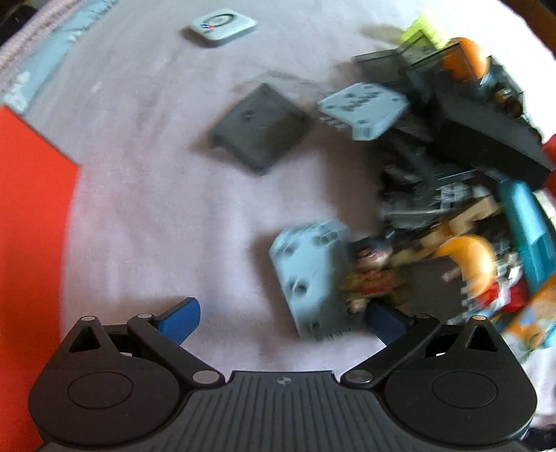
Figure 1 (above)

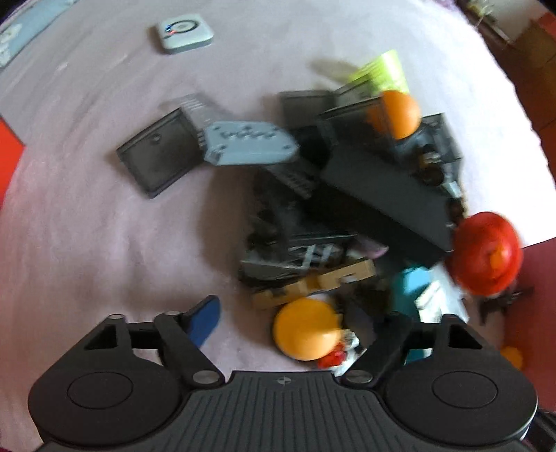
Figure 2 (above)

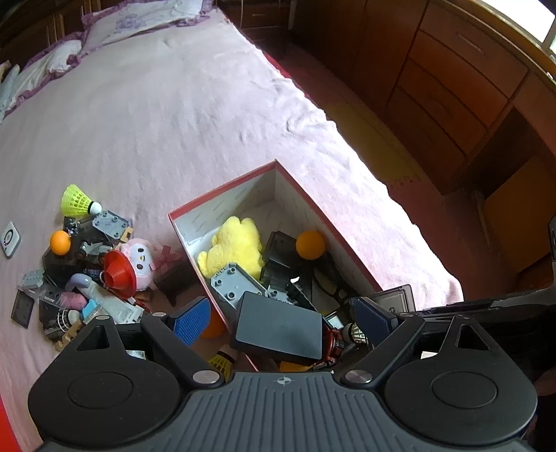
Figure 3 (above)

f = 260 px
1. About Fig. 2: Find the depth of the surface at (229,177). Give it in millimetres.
191
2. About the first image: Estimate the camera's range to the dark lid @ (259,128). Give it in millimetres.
173
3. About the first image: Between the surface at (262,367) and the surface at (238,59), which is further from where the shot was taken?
surface at (238,59)
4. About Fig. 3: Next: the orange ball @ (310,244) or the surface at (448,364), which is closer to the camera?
surface at (448,364)
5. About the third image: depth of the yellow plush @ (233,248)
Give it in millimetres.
336
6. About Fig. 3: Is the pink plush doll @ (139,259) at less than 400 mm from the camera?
yes
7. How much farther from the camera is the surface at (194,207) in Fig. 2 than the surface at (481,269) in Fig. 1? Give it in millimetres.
61
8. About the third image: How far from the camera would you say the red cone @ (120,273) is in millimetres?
291
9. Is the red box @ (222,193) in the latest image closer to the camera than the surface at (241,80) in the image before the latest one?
no
